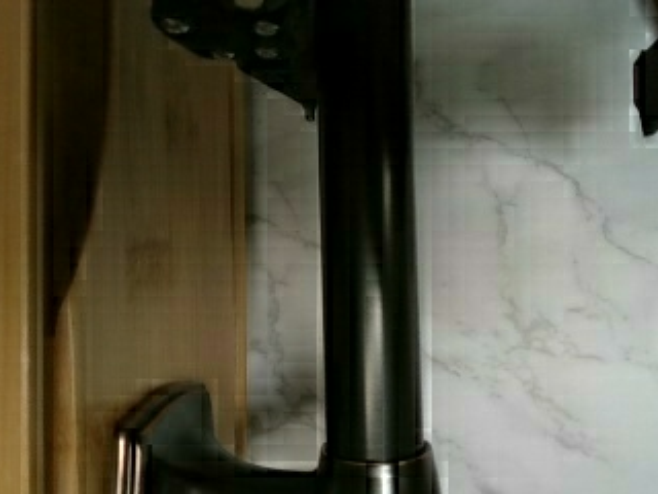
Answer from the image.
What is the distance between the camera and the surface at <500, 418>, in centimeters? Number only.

22.0

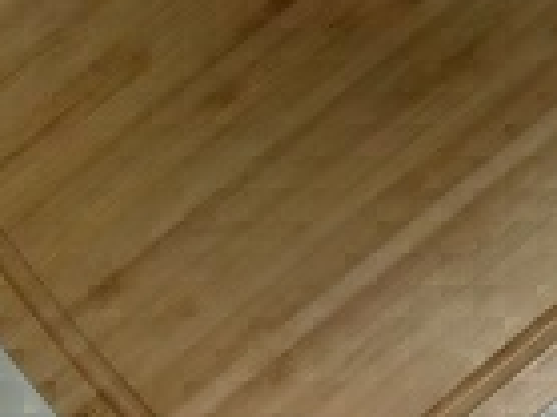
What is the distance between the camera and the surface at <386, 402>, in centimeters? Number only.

42.4

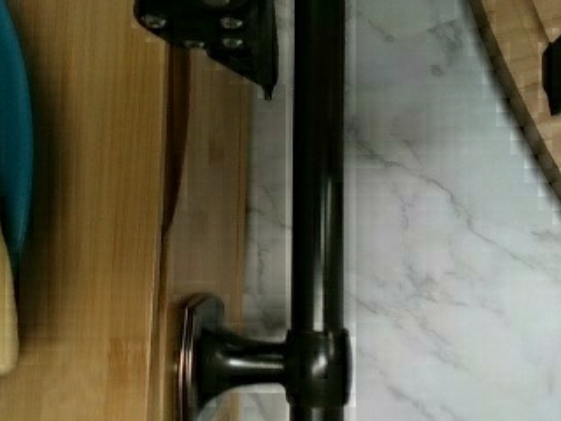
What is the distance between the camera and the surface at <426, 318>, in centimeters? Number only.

29.2

